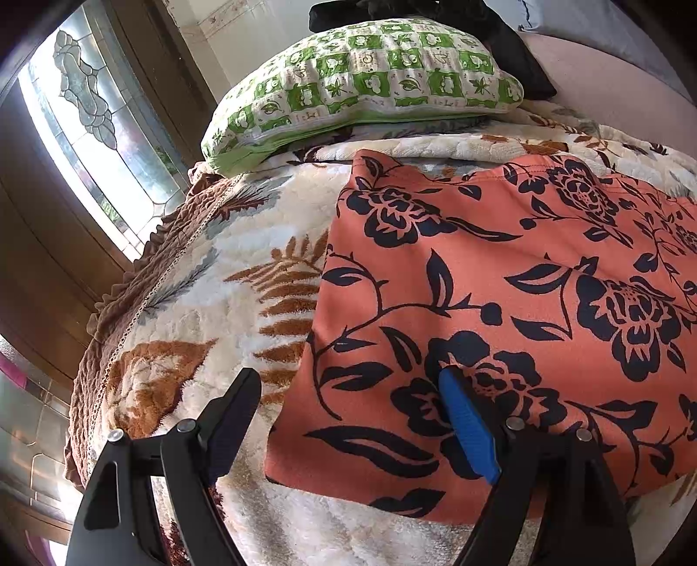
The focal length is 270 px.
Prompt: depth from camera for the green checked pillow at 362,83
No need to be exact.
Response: About 0.26 meters.

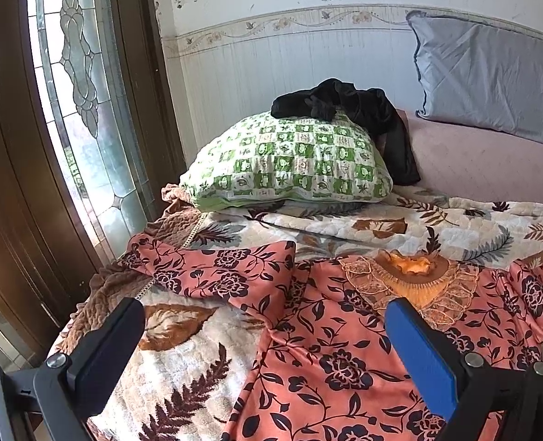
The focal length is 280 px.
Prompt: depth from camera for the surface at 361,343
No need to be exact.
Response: About 0.36 meters.

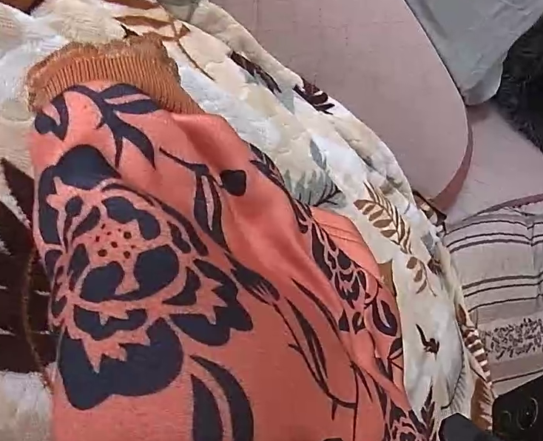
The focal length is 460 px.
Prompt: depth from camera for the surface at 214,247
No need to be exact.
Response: About 0.13 meters.

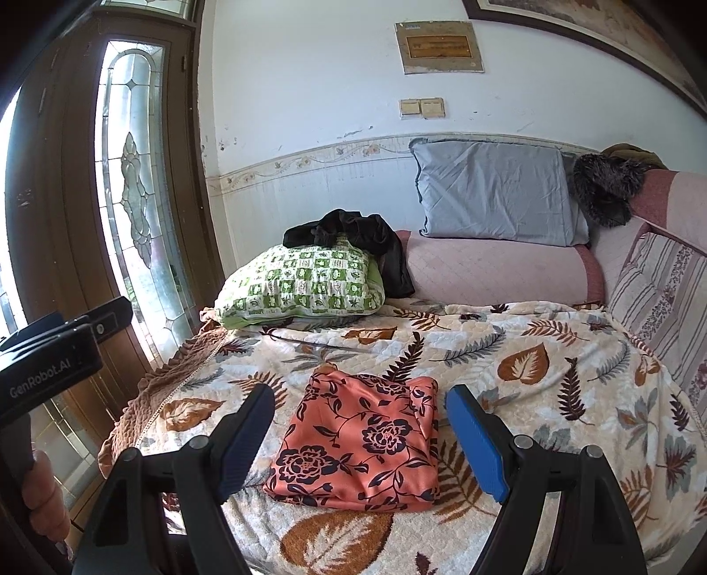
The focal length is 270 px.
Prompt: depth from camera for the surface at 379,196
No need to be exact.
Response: About 1.01 meters.

